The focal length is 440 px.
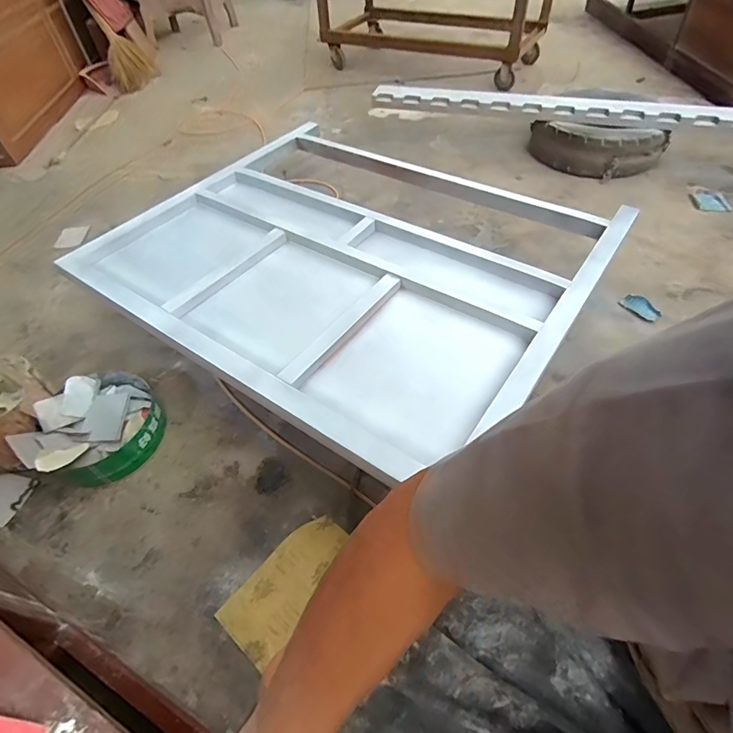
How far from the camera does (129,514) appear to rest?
961mm

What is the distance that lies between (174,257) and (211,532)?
0.72 m

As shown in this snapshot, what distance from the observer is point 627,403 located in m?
0.16

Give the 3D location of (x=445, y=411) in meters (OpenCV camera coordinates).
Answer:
(0.151, 0.086, 0.839)

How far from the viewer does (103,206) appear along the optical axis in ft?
5.79

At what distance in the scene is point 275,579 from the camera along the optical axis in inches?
33.60

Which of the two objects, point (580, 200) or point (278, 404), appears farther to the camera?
point (580, 200)

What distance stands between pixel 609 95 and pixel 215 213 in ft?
4.99

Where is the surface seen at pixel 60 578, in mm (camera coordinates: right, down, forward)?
(-614, 427, 882)

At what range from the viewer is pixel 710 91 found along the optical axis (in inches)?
80.16

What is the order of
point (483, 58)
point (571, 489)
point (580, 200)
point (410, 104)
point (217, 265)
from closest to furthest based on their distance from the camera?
1. point (571, 489)
2. point (217, 265)
3. point (580, 200)
4. point (410, 104)
5. point (483, 58)

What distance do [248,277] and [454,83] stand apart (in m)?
1.96

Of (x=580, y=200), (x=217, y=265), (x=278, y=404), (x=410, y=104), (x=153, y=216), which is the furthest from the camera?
(x=410, y=104)

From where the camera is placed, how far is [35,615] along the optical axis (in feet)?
2.18

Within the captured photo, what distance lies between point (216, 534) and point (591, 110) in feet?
6.19

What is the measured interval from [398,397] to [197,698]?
0.62 metres

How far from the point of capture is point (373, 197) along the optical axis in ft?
5.63

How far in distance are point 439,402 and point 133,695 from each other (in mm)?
678

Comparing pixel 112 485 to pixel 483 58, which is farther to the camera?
pixel 483 58

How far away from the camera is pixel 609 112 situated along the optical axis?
63.16 inches

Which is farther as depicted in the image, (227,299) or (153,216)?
(153,216)

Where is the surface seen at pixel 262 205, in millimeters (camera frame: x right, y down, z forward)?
(-307, -473, 1293)

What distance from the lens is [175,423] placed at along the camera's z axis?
1.10 m
